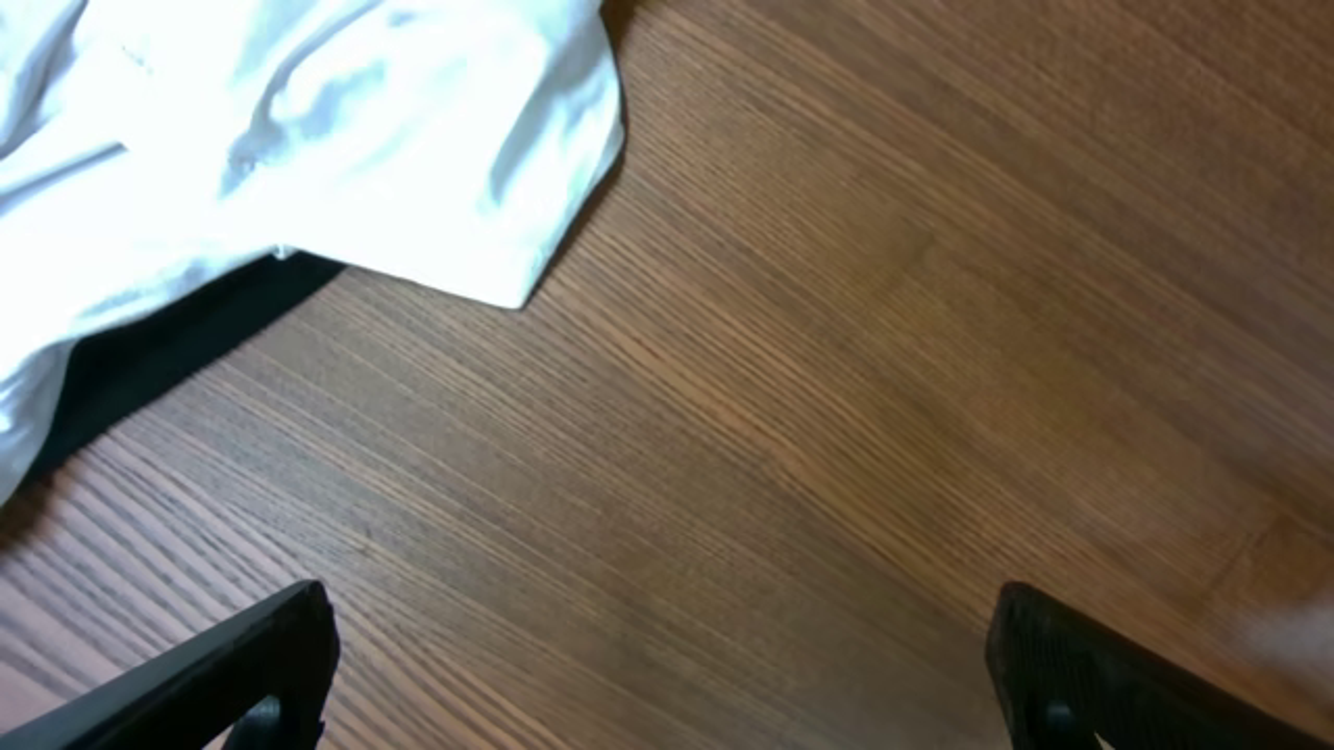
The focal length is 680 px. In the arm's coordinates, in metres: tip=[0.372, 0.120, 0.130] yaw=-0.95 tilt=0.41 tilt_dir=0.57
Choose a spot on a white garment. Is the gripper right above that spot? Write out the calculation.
White garment: at (382, 134)
Going straight down, the gripper lands at: (655, 456)
Offset right in the picture: about -0.080 m
Offset up in the picture: about 0.099 m
Picture right, in the arm's axes = (cos(yaw), sin(yaw)) = (cos(-0.95), sin(-0.95)) = (0.582, -0.813)
Picture up, in the arm's axes = (-sin(yaw), cos(yaw)) = (0.813, 0.582)
Move = offset right * picture right + offset up * picture up = -0.080 * (0.582, -0.813) + 0.099 * (0.813, 0.582) = (0.034, 0.123) m
Target = tip + move = (0.372, 0.120) + (0.034, 0.123) = (0.406, 0.243) m
Length of the move = sqrt(0.034^2 + 0.123^2) = 0.128 m
Lined up (within 0.02 m)? 0.128 >= 0.02, so no
